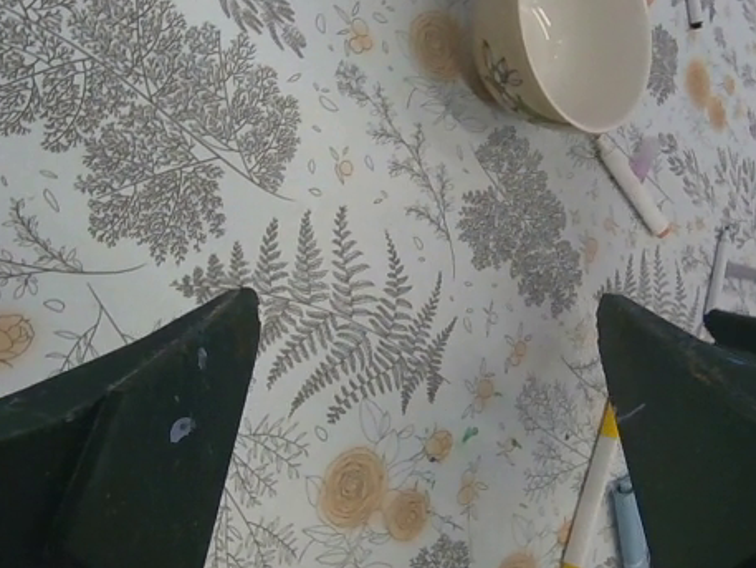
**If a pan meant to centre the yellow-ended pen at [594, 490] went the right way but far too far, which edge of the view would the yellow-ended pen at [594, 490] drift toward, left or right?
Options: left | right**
left

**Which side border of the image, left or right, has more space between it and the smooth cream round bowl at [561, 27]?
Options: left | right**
left

